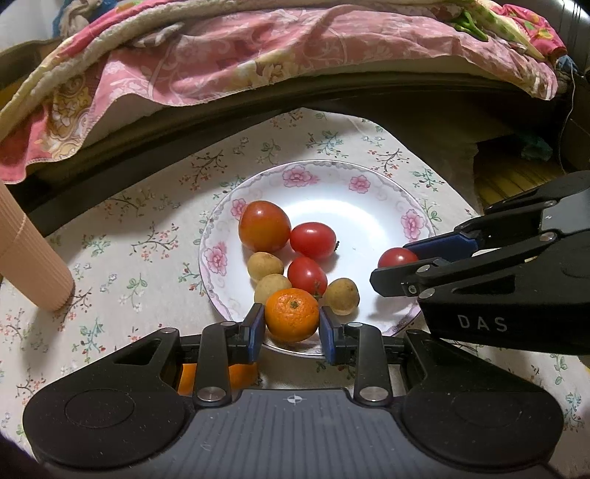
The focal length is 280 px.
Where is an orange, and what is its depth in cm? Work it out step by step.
Pixel: (291, 311)
Edges: (290, 288), (293, 342)
Size in pixels = sqrt((293 - 290)^2 + (342 - 288)^2) = 54 px
Real size: about 3.1 cm
Distance = focal length * real size / size in pixels = 280 * 3.1 / 54 = 16.1 cm
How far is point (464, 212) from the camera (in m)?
0.252
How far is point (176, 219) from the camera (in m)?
0.269
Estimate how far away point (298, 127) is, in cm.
31.0
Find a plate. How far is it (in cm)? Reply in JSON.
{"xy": [371, 213], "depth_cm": 24.1}
